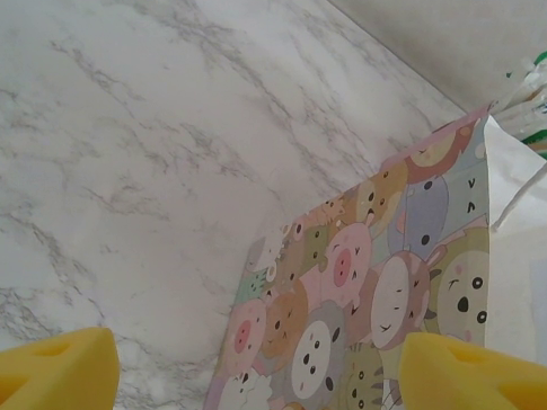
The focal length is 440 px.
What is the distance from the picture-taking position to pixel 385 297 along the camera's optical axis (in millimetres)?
246

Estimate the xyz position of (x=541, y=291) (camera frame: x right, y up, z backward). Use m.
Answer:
(0.176, -0.057, -0.292)

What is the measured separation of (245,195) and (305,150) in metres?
0.112

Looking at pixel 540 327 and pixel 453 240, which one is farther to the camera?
pixel 540 327

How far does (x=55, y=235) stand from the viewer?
13.89 inches

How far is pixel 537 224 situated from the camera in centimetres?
30.1

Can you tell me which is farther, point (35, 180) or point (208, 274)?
point (208, 274)

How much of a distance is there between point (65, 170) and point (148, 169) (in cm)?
7.4

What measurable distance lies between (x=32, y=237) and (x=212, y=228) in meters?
0.161

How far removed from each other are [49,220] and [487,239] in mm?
321

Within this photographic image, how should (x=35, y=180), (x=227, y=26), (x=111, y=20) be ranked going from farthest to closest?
(x=227, y=26) → (x=111, y=20) → (x=35, y=180)

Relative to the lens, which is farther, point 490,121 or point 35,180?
point 35,180

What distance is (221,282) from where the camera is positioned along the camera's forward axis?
1.378ft

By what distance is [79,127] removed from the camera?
1.292 feet

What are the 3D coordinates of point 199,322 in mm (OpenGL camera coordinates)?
(-68, -107, -394)

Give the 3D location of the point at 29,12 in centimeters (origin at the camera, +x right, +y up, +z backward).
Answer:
(-22.9, 18.0, -40.4)

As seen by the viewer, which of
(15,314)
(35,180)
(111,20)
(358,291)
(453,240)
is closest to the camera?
(453,240)

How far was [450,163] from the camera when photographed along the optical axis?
9.79 inches

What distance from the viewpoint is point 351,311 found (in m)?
0.269

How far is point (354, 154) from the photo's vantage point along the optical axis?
58.1 cm

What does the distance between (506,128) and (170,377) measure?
1.313 feet

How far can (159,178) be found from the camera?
42.1 cm
